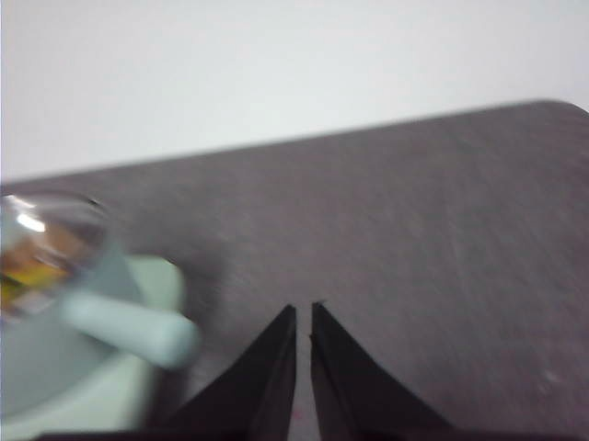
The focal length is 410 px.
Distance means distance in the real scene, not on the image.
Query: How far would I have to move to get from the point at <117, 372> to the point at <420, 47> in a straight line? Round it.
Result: 63 centimeters.
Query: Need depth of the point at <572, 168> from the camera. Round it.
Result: 55 centimeters.
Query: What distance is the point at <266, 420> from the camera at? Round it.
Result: 8 centimeters.
